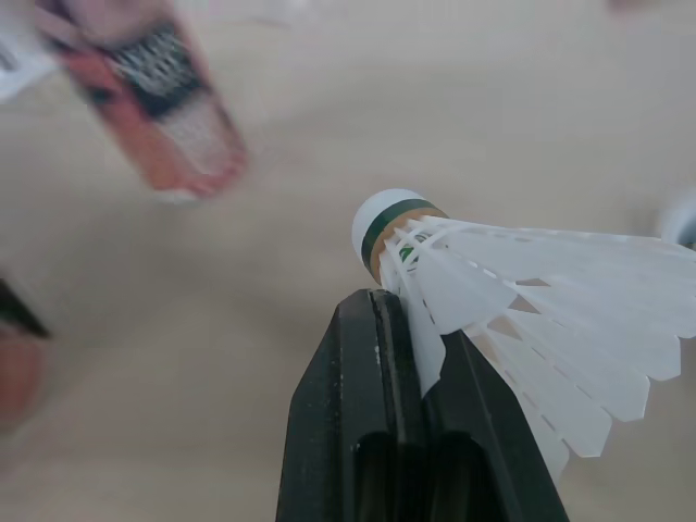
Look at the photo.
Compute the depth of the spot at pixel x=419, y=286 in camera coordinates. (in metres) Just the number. 0.086
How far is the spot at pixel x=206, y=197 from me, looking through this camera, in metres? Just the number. 0.254
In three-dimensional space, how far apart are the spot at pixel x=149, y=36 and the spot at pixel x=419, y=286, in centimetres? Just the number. 18.9
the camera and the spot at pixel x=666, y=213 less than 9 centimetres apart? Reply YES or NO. NO
